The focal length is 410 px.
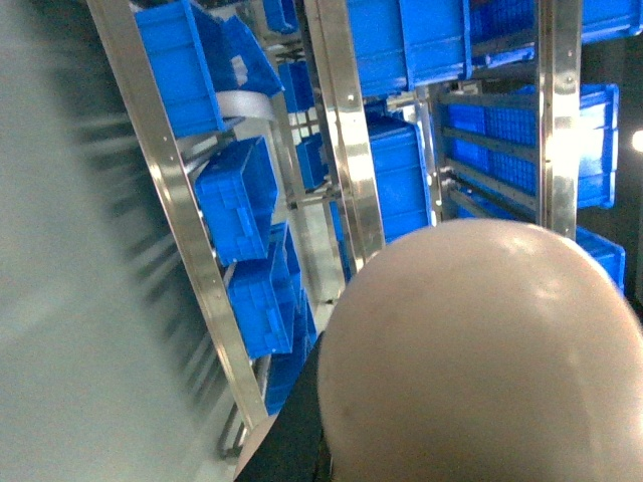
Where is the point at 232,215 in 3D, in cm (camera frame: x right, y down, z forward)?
(-33.3, -11.5, 133.6)

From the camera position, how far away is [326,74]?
104.8 centimetres

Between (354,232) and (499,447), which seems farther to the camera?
(354,232)

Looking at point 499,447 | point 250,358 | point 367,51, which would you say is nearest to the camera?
point 499,447

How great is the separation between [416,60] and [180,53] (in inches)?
25.07

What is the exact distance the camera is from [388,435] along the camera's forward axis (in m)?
0.068

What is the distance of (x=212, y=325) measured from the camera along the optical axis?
4.595 ft

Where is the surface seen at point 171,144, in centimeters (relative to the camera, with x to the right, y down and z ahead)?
(-46.6, -30.5, 115.7)

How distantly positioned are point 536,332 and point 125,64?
1284mm

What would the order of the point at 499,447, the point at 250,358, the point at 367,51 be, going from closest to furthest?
the point at 499,447, the point at 367,51, the point at 250,358

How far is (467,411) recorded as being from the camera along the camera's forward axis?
0.064 m

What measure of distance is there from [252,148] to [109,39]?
700 mm

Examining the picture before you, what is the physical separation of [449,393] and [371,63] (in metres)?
1.136

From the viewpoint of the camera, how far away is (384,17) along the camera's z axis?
3.397ft

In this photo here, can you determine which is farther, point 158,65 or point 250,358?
point 250,358

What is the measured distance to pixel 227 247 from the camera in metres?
1.389

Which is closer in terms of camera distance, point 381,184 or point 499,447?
point 499,447

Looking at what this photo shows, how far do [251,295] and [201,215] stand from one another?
0.347 meters

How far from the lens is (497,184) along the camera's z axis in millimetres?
1594

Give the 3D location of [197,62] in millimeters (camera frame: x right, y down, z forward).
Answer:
(-369, -508, 1089)

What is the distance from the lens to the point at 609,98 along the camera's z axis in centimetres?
117.1

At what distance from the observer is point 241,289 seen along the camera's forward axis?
145.0 cm

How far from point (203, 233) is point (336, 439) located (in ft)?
4.139
